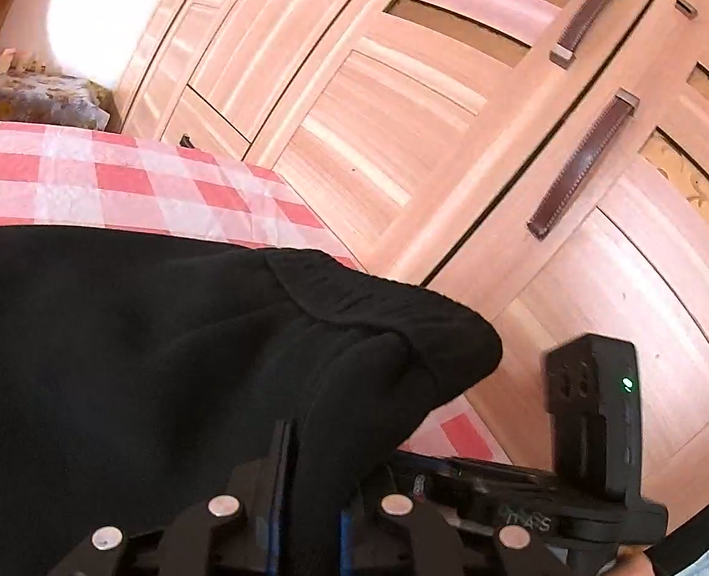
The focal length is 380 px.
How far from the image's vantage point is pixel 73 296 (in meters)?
0.181

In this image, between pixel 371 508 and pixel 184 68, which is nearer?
pixel 371 508

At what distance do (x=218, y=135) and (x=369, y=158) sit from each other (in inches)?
16.24

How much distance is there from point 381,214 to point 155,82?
1047 millimetres

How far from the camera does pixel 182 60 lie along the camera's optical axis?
91.3 centimetres

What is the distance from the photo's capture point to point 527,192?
1.303 feet

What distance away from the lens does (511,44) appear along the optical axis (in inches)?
16.01

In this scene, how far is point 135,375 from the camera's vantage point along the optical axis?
0.169 m

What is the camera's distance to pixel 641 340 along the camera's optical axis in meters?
0.318

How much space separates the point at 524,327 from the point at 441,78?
13.36 inches

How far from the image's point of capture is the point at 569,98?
1.172 feet

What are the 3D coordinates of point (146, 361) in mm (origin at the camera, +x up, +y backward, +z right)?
(-36, -178, -109)

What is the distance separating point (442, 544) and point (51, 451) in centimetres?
16.2

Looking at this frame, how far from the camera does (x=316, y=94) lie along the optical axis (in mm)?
591

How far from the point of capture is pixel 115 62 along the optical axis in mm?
1219

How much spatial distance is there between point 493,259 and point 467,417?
18.1 centimetres

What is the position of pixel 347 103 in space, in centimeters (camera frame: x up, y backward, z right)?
(28.8, -55.1, -0.4)

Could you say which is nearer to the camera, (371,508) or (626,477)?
(371,508)

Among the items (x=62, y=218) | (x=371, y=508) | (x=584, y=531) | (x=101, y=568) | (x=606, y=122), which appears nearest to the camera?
(x=101, y=568)

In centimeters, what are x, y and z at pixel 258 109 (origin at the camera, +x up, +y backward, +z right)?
(35.4, -67.6, -17.5)

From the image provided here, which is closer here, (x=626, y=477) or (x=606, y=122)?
(x=626, y=477)

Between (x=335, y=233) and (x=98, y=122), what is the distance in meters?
1.099

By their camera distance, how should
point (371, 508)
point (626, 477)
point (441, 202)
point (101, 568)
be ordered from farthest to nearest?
point (441, 202) > point (626, 477) > point (371, 508) > point (101, 568)
